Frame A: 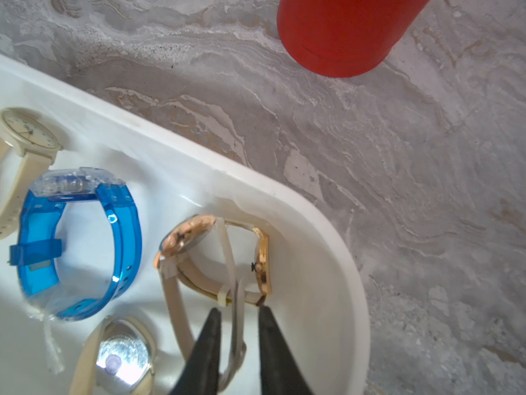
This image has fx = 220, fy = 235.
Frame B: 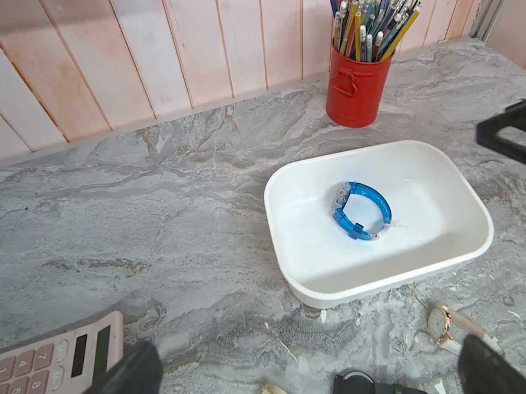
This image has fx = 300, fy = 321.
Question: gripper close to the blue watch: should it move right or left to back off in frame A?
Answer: Right

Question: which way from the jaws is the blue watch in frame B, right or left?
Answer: Right

